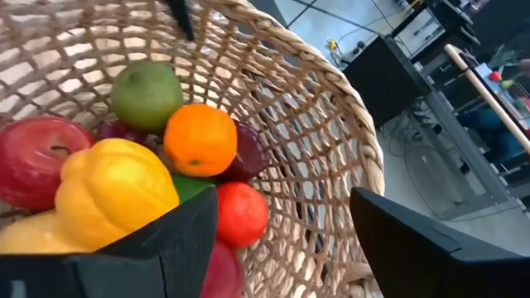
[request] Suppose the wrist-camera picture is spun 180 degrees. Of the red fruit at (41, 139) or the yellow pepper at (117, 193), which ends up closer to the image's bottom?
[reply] the red fruit
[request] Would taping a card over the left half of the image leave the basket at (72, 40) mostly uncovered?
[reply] no
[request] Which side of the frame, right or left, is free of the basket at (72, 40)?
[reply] right
